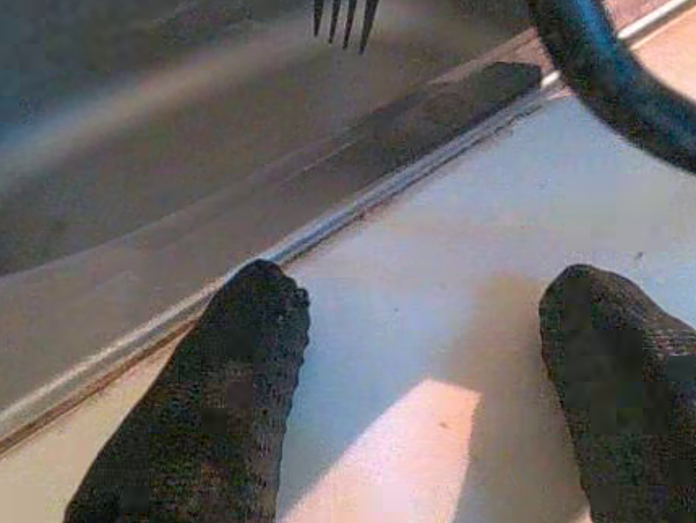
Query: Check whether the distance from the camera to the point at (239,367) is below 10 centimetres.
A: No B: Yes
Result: B
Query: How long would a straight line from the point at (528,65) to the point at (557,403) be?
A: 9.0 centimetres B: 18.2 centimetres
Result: A
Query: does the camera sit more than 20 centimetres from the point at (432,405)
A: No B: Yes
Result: A
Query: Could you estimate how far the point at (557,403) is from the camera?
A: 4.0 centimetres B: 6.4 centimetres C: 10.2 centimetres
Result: C
